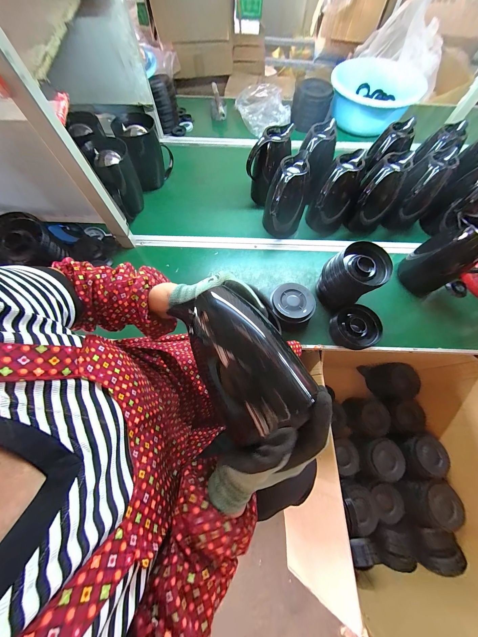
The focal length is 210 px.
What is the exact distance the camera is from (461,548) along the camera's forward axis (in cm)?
60.4

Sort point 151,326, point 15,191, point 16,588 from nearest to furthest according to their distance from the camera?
1. point 16,588
2. point 151,326
3. point 15,191

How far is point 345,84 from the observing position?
95.2cm

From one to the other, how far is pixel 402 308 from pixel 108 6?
3.915 feet

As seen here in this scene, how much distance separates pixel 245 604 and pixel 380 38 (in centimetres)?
311.8

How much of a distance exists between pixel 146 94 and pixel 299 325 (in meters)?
0.966

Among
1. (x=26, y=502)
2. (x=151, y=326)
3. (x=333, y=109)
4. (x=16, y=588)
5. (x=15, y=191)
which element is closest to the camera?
(x=16, y=588)

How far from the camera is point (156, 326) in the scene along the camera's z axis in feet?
1.119

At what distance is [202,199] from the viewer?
789mm

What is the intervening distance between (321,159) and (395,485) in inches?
44.53

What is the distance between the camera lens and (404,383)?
2.784 feet

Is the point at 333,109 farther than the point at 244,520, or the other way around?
the point at 333,109

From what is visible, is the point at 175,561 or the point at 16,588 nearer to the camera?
the point at 16,588

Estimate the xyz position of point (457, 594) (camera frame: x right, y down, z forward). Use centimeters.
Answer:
(56.0, 70.6, 53.1)

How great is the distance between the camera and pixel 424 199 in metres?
0.650

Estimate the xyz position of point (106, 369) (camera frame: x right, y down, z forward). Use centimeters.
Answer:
(-16.6, 6.4, 25.9)

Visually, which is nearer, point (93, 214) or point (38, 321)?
point (38, 321)

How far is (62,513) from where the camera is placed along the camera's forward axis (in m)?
0.167

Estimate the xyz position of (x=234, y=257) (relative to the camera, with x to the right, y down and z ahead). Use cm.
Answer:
(-1.6, -20.0, 68.3)

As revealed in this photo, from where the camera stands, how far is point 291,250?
0.703m

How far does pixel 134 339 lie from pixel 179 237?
39.0 centimetres

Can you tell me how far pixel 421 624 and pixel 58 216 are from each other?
1406 mm

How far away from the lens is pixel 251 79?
131.1cm
